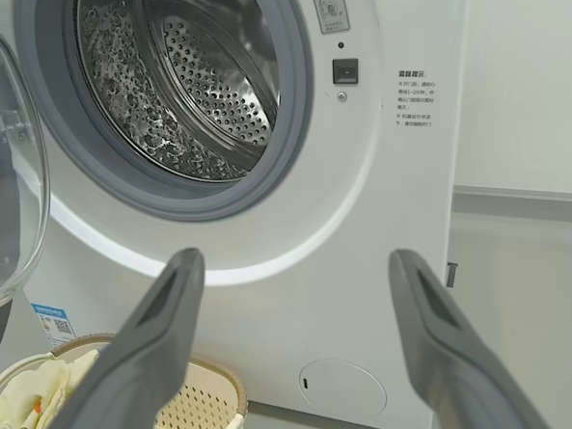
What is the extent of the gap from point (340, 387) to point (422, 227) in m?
0.248

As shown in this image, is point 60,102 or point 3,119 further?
point 60,102

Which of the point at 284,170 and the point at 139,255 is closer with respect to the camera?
the point at 284,170

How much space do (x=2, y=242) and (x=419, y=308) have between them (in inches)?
14.44

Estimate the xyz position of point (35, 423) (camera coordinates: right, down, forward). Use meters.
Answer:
(-0.274, 0.227, 0.489)

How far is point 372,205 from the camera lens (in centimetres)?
44.5

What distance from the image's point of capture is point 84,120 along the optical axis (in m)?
0.574

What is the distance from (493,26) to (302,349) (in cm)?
71.8

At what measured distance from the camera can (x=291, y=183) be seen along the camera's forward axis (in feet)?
1.583

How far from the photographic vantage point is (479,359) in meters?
0.082

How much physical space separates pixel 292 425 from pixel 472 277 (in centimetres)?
48.2

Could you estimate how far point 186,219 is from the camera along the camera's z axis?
53.7 cm

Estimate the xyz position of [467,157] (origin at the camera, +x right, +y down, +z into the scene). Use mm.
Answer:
(384, -121, 1029)

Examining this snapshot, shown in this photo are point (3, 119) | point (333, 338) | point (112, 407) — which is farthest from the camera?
point (333, 338)

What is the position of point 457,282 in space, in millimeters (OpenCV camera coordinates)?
(326, 130, 902)

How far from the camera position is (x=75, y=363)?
550 millimetres

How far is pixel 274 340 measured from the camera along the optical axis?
56.6 centimetres

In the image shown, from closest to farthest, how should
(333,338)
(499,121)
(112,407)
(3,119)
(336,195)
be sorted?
(112,407), (3,119), (336,195), (333,338), (499,121)

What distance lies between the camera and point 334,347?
54.2 centimetres

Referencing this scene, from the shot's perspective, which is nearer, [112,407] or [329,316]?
[112,407]

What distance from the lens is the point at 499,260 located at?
96.0 centimetres

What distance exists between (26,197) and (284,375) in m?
0.364

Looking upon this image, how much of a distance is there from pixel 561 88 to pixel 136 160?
79.4cm
